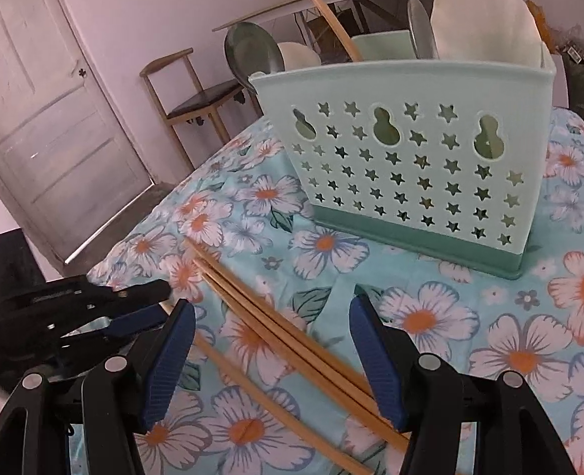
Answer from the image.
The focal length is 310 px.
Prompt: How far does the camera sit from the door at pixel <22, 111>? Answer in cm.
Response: approximately 105.5 centimetres

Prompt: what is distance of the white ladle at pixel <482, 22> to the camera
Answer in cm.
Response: approximately 11.0 centimetres

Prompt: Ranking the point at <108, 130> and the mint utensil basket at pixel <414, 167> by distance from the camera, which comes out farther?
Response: the point at <108, 130>

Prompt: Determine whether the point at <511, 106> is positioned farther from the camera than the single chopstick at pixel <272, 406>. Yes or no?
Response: no

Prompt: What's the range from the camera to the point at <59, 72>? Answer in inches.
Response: approximately 45.2 inches

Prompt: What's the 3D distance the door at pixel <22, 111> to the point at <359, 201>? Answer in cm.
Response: approximately 180.5 centimetres

